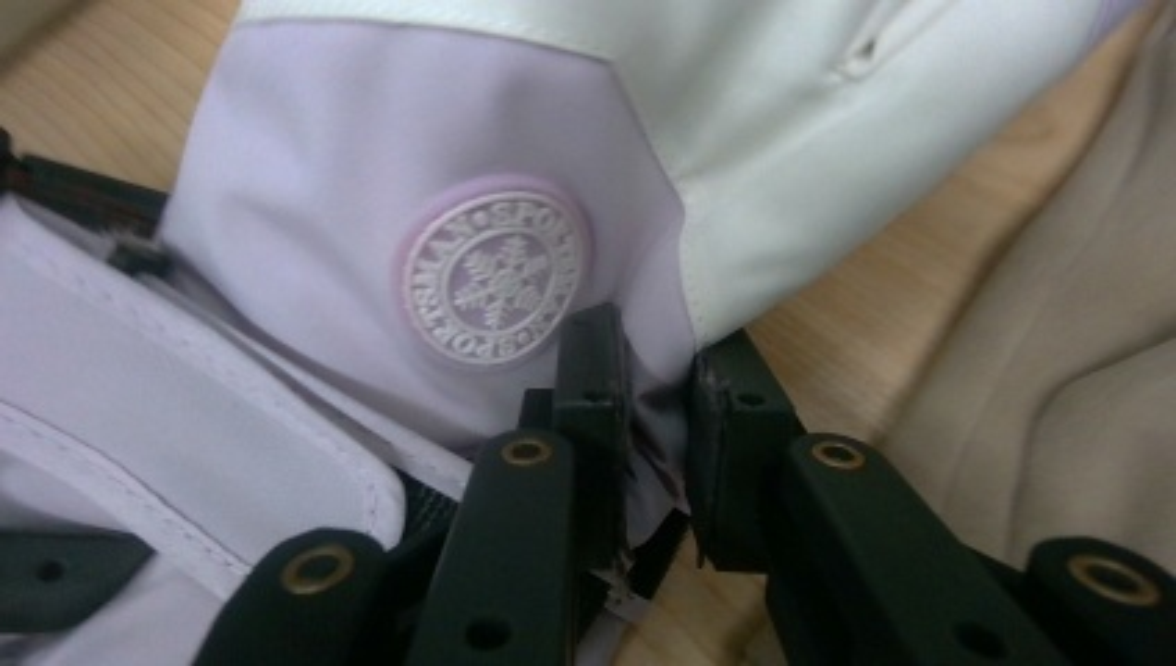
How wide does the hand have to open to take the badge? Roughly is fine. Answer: Around 28 millimetres, I'd say.
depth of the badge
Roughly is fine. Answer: Its depth is about 87 millimetres.
